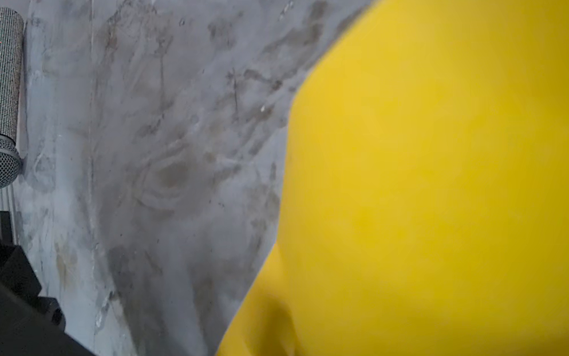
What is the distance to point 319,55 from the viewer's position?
10.1cm

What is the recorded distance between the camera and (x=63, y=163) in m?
0.271

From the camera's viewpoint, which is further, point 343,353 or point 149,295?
point 149,295

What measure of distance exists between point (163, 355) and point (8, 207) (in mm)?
389

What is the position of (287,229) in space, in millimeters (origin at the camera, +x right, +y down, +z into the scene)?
(0, 12, 101)

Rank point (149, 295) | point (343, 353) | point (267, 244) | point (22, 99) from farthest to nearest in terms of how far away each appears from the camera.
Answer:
point (22, 99), point (149, 295), point (267, 244), point (343, 353)

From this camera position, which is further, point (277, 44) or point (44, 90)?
point (44, 90)

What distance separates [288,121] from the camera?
10.6 cm

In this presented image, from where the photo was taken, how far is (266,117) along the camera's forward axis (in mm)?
115

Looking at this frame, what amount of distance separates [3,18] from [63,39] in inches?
8.71

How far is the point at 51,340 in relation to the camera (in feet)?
0.341

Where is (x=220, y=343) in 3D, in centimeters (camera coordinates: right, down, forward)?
(-2.0, 4.7, 11.8)

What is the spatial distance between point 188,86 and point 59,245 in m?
0.182

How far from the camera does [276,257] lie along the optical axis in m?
0.105

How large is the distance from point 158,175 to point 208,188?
38 millimetres

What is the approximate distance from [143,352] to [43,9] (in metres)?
0.379

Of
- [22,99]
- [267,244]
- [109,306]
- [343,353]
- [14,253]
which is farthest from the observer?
[22,99]

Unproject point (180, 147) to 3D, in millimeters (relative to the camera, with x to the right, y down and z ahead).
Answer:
(-42, -12, 150)

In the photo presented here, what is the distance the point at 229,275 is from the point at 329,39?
72 millimetres

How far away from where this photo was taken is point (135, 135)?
0.180 m

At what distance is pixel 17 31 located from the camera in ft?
1.446

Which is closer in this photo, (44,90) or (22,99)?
(44,90)

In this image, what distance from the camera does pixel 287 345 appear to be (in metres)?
0.100
